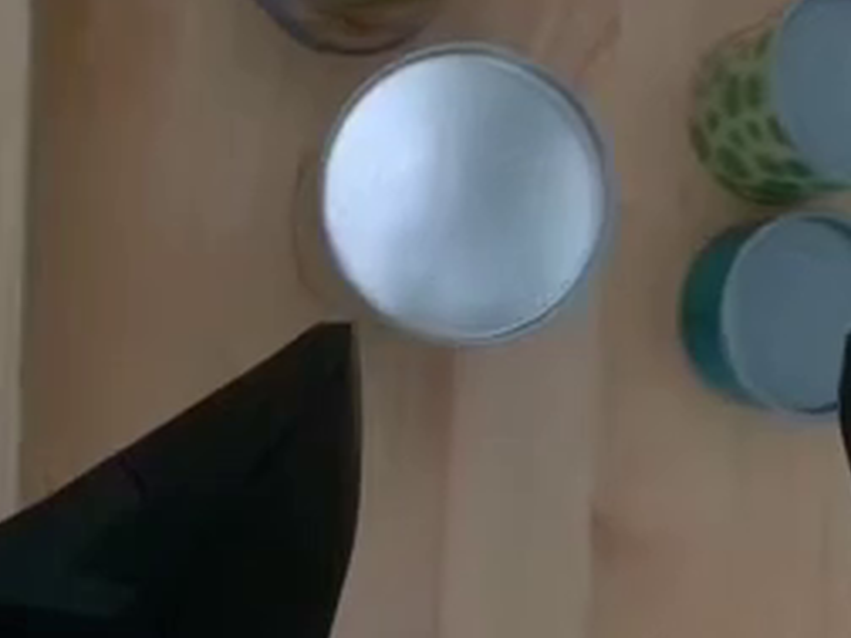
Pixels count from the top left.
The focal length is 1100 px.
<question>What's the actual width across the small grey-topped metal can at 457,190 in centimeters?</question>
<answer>About 6.7 cm</answer>
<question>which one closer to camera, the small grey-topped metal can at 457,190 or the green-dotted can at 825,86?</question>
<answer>The small grey-topped metal can</answer>
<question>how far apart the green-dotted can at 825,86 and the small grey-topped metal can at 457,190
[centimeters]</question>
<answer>About 13.1 cm</answer>
